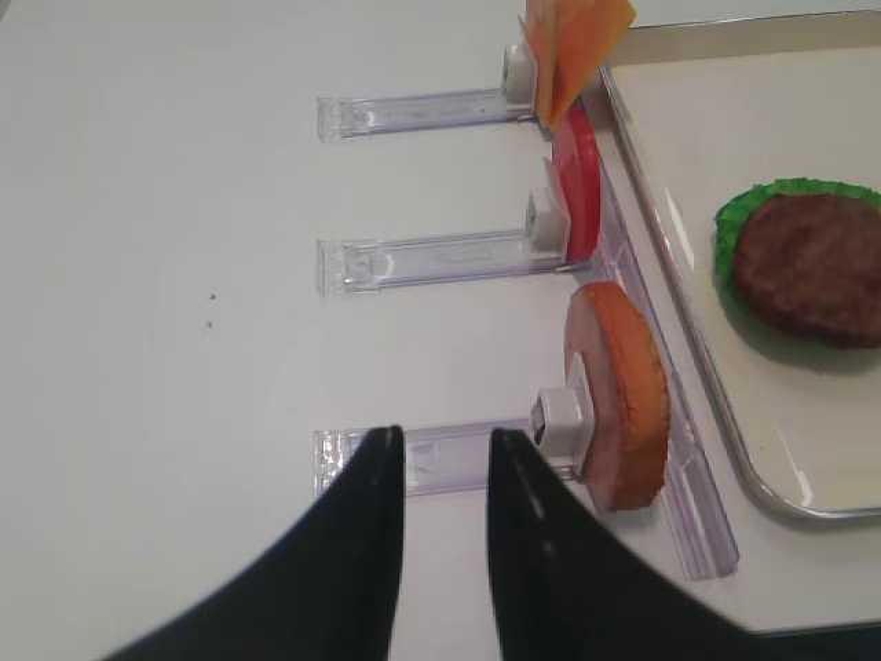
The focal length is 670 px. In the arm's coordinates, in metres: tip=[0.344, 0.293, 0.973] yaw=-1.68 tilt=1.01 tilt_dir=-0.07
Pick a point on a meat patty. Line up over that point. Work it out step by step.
Meat patty: pixel (808, 248)
Where the gripper would land: (476, 654)
Gap right in the picture ≈ 0.180 m
Gap up in the picture ≈ 0.178 m
Picture right, in the arm's axes = (cos(yaw), sin(yaw)) = (cos(-1.68), sin(-1.68)) = (-0.109, -0.994)
Picture up, in the arm's axes = (-sin(yaw), cos(yaw)) = (0.994, -0.109)
Move = gap right × picture right + gap up × picture up = 0.180 × (-0.109, -0.994) + 0.178 × (0.994, -0.109) = (0.157, -0.198) m
New position = tip + move = (0.344, 0.293) + (0.157, -0.198) = (0.501, 0.095) m
Length of the move = √(0.157² + (-0.198)²) = 0.253 m
Lined up before the move (within 0.02 m)? 0.253 ≥ 0.02, so no
